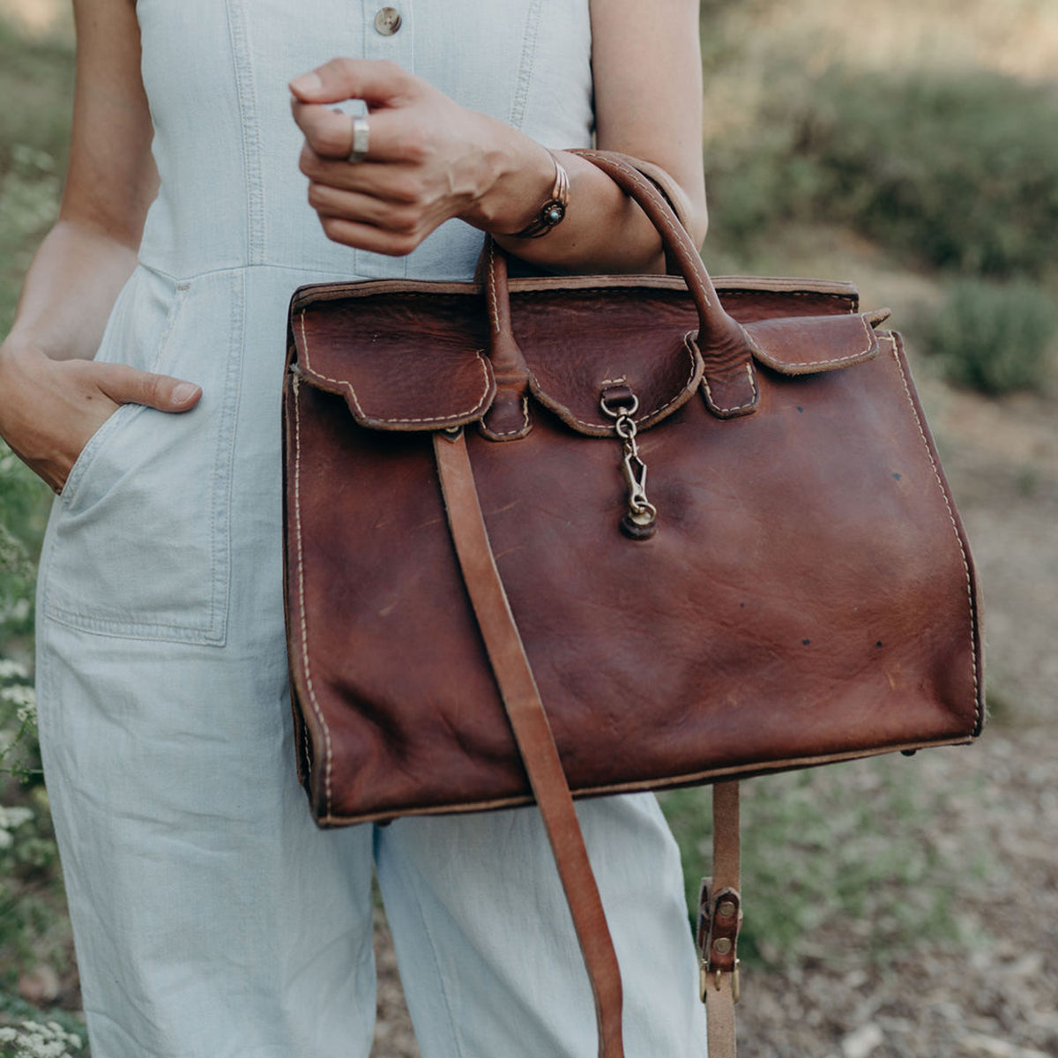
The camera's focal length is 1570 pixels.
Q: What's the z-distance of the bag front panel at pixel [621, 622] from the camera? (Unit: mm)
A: 869 millimetres
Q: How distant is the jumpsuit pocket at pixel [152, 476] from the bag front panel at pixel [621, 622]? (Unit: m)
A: 0.301 metres
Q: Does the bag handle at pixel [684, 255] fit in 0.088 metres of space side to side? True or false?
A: false
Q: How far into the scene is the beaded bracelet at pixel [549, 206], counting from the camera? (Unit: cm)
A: 88.5 centimetres
